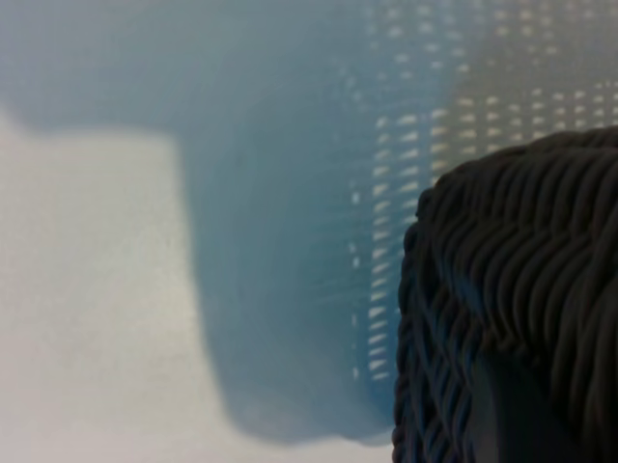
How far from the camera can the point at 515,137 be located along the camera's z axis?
0.157 m
